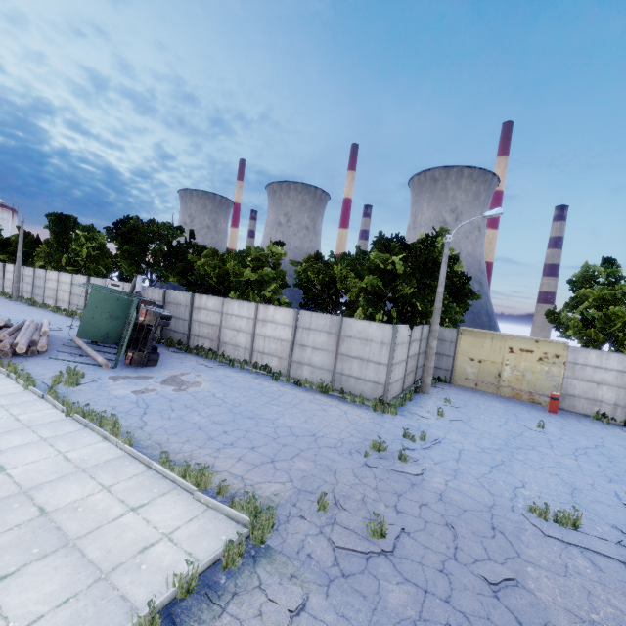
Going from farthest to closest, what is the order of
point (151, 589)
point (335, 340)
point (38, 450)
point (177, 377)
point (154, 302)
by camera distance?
1. point (154, 302)
2. point (335, 340)
3. point (177, 377)
4. point (38, 450)
5. point (151, 589)

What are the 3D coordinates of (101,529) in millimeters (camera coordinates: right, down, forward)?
(-3671, 3756, 5426)

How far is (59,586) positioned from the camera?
4.37 meters

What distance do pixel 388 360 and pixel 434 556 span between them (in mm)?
9100

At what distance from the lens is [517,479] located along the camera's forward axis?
9172mm

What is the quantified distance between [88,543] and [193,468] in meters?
2.59

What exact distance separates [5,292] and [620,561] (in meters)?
51.5

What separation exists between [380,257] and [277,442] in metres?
11.5

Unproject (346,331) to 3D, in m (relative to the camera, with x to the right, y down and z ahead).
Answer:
(1.69, 0.90, 15.65)

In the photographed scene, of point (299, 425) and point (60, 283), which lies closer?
point (299, 425)

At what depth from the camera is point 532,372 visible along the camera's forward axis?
18844 mm

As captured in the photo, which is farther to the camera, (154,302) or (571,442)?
(154,302)

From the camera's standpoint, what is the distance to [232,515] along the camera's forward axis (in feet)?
19.9

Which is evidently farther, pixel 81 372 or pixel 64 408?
pixel 81 372

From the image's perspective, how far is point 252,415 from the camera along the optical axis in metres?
11.3

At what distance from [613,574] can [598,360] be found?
1538cm

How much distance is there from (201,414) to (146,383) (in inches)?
154

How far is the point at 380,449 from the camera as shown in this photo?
9.63 metres

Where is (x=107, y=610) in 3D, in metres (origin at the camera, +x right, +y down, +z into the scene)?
(-2.72, 3.94, 4.14)

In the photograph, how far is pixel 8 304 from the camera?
3017 cm

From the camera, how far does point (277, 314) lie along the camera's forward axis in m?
17.8

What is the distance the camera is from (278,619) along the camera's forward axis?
425 cm

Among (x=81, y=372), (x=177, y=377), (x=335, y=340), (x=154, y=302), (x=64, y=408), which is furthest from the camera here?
(x=154, y=302)
